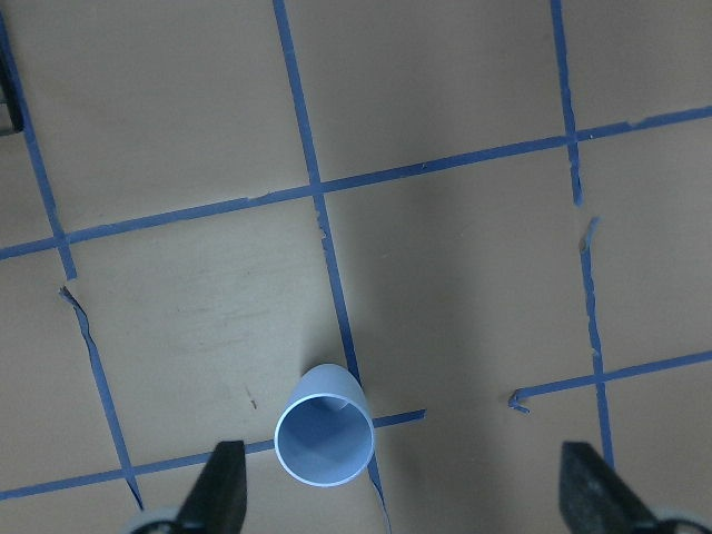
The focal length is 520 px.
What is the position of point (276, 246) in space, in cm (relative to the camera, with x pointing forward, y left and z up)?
(48.1, 7.7, 2.1)

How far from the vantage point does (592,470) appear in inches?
5.00

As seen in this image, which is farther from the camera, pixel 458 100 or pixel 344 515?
pixel 344 515

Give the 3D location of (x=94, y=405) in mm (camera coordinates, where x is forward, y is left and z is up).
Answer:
(499, 257, -132)

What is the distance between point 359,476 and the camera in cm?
52.3

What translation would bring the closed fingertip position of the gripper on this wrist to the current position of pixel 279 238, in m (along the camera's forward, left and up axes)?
(0.319, 0.086, 0.086)

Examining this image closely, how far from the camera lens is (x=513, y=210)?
19.05 inches

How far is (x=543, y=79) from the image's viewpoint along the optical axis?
1.527ft

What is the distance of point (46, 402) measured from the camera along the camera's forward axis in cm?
49.7

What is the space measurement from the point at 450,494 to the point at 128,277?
38.4 cm

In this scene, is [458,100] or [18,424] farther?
[18,424]

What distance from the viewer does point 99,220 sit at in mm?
470

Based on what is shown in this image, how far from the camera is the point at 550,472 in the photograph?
530 millimetres

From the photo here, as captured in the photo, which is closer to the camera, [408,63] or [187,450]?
[408,63]

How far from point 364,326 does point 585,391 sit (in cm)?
23.2

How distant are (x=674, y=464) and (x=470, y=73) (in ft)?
1.468

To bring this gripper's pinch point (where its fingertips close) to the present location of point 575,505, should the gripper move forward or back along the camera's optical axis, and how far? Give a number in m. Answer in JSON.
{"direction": "back", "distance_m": 0.026}

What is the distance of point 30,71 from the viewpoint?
0.447 meters

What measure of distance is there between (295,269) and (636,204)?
328 mm

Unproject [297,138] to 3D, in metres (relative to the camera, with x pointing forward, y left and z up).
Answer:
(0.465, 0.055, 0.118)

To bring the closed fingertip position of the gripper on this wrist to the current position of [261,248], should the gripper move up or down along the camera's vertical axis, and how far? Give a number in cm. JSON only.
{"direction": "up", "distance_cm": 7.7}

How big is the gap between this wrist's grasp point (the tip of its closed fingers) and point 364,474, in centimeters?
39.2

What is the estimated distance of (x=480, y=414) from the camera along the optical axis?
516 mm

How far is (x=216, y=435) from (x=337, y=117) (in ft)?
1.075

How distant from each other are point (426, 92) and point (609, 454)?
15.96 inches
